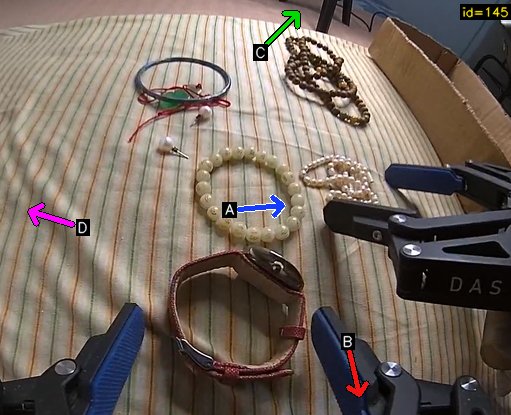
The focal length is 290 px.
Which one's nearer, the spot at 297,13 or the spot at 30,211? spot at 30,211
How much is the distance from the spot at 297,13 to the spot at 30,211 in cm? 42.2
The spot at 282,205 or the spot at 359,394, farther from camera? spot at 282,205
